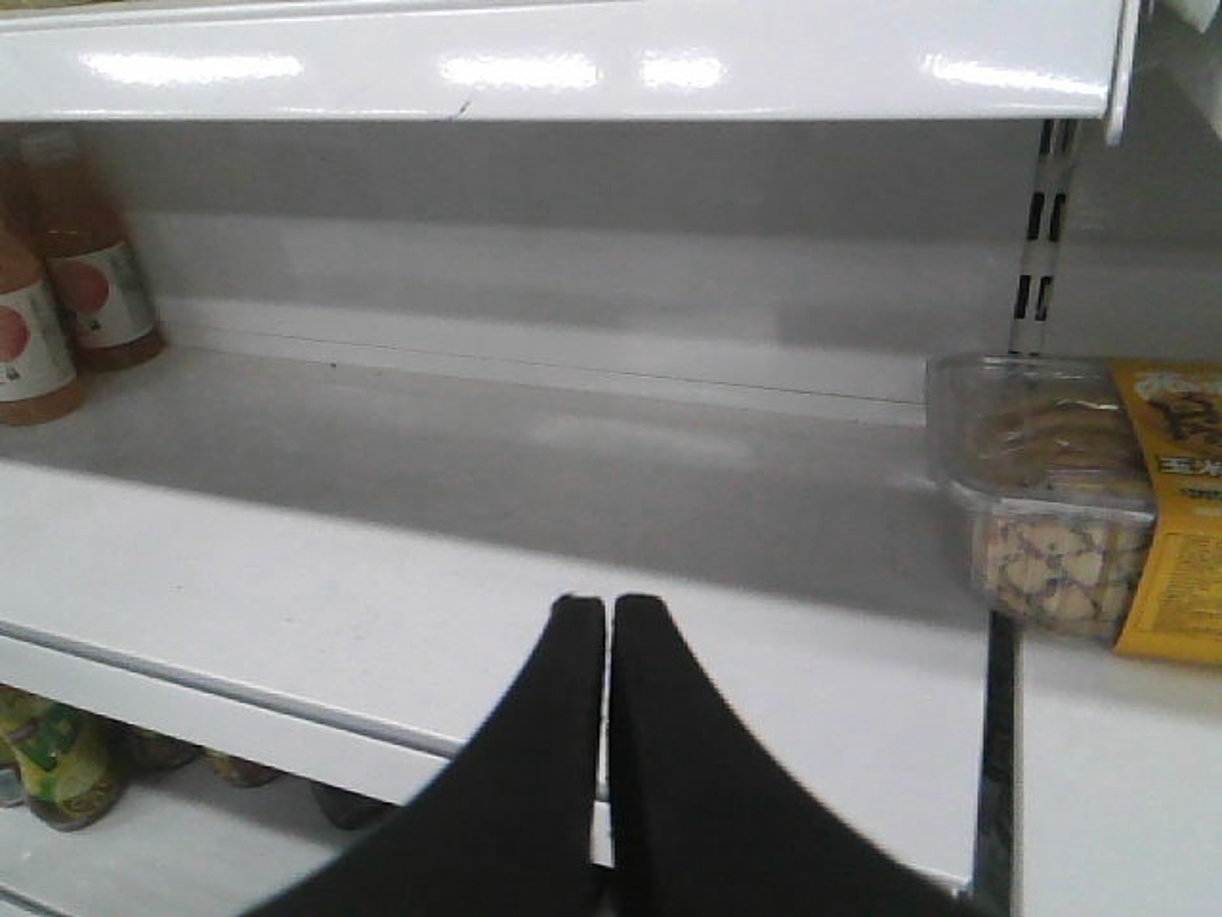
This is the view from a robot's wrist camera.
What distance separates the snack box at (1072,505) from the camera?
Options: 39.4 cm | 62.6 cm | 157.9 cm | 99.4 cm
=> 39.4 cm
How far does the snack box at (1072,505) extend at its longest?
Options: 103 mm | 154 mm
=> 154 mm
